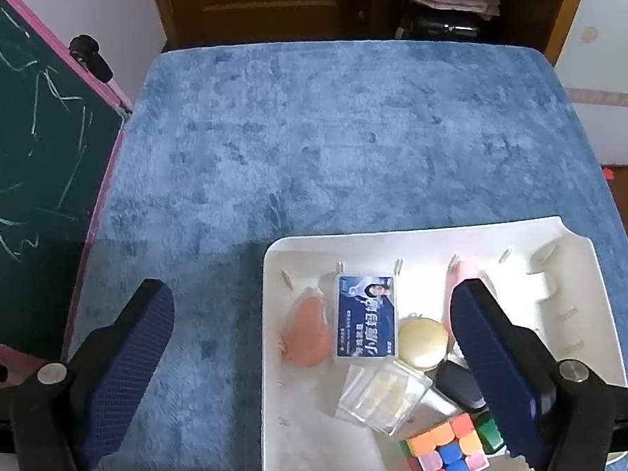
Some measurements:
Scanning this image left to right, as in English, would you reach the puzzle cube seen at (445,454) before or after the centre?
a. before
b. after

b

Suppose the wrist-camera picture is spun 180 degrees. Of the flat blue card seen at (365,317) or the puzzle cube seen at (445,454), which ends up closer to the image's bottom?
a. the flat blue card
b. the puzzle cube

a

